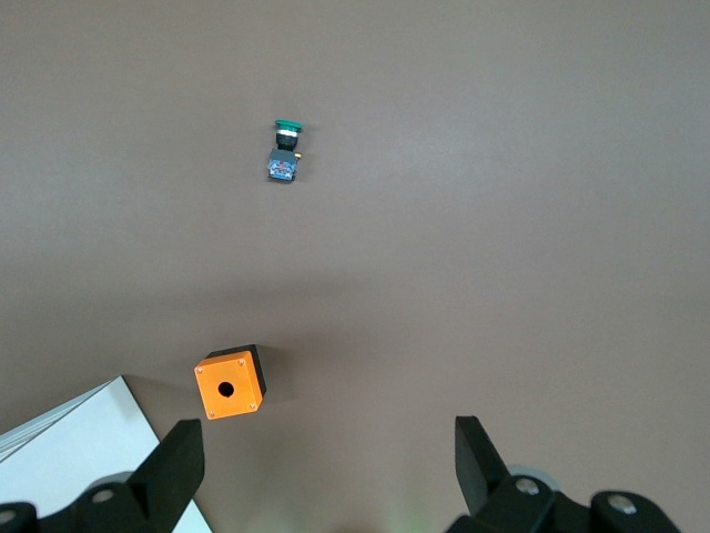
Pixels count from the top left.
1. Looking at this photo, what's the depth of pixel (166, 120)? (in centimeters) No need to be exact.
60 centimeters
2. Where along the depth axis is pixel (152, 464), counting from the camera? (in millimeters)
119 millimeters
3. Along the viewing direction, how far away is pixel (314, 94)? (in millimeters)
591 millimeters
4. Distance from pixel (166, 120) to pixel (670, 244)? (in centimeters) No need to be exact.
74 centimeters
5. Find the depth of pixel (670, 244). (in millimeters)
617 millimeters
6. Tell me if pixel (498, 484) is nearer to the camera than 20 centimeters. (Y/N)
Y
